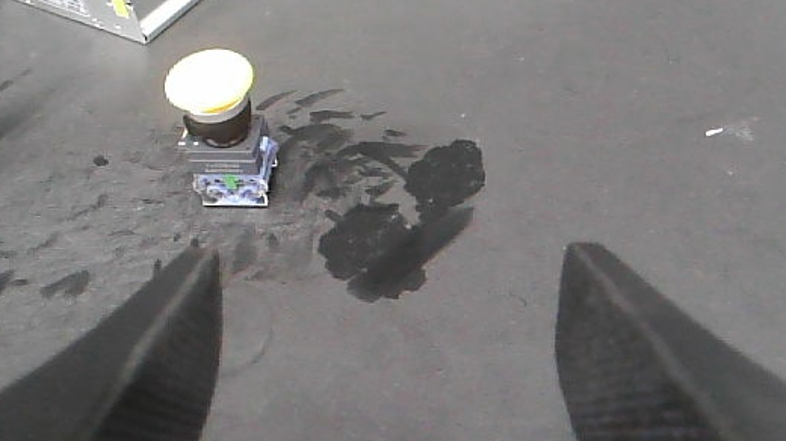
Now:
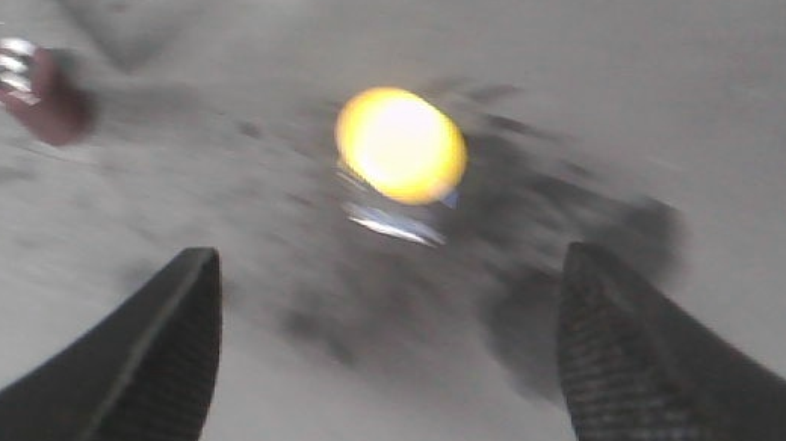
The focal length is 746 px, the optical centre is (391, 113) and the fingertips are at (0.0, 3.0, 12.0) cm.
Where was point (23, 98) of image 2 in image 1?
out of view
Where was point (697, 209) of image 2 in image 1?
[493, 139]
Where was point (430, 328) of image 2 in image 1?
[274, 267]
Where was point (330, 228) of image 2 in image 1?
[175, 215]
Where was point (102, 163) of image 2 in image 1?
out of view
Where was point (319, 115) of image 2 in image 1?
[163, 139]
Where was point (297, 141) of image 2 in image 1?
[143, 160]
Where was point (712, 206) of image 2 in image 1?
[505, 135]
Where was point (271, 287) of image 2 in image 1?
[125, 270]
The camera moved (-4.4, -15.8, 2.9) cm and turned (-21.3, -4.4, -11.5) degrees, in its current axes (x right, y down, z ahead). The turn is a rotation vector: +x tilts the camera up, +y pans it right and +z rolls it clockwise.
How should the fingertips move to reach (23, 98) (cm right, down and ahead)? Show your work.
Match in image 1: out of view, so can't triangulate
Depth ≈ 31.4 cm
Right of the camera ≈ -15.3 cm
Down from the camera ≈ -0.6 cm
Offset = (right, down, depth) - fingertips = (-15.3, -0.6, 31.4) - (0.0, 3.0, 12.0) = (-15.3, -3.6, 19.4) cm
Would closing now pinch that exact spot? no
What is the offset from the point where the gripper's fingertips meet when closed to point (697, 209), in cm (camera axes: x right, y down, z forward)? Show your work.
Match in image 1: (493, 139)
Lens distortion: small
Without the rotation = (493, 139) rotated by (21.3, 4.4, 11.5) degrees = (581, -120)
Disparity in y = -120 - 209 = -329 px
Pixels from centre = -120 - 113 = -233 px
Depth = (focal length · move down - pixels from centre · move ahead) / disparity = (746 · (-15.8) - (-233) · 2.9) / (-329) = (-11786.8 - (-675.7)) / (-329) = -11111.1 / (-329) = 33.8 cm
Right of the camera = (x - centre x) · depth / focal length = (697 - 391) · 33.8 / 746 = 13.9 cm
Down from the camera = (y - centre y) · depth / focal length = (209 - 113) · 33.8 / 746 = 4.3 cm
Offset = (right, down, depth) - fingertips = (13.9, 4.3, 33.8) - (0.0, 3.0, 12.0) = (13.9, 1.3, 21.8) cm
Would closing now pinch that exact spot? no
